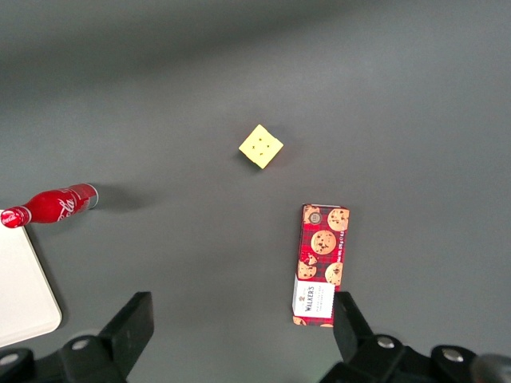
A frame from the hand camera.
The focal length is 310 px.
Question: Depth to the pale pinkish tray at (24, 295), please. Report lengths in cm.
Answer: 62.2

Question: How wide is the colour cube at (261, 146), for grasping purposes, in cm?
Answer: 5.8

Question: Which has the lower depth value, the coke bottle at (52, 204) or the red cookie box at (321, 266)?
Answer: coke bottle

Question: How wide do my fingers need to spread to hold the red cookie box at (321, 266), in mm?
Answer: 86

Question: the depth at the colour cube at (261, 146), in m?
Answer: 0.545

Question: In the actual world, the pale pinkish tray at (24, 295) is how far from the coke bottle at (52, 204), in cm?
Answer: 28.7

